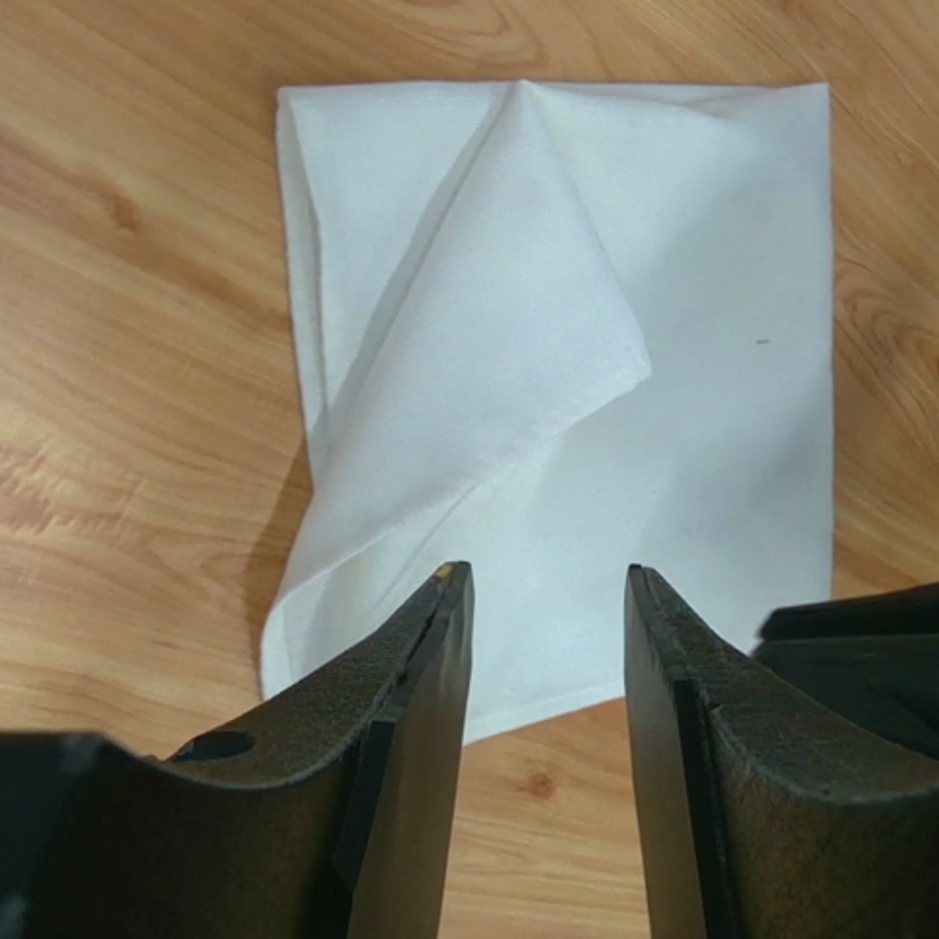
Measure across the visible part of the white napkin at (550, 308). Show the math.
Actual span ≈ 24.9 cm
Edge pixels: (545, 716), (553, 84)
Apparent span = √((553 − 545)² + (716 − 84)²) = 632 px
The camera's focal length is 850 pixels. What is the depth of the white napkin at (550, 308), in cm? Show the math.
Distance = focal length × actual span ÷ apparent span = 850 × 24.9 ÷ 632 = 33.5 cm
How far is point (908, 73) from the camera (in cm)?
38.0
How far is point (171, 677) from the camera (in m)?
0.283
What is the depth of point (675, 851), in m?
0.085
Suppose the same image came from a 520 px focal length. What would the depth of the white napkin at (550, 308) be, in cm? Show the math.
Distance = focal length × actual span ÷ apparent span = 520 × 24.9 ÷ 632 = 20.5 cm
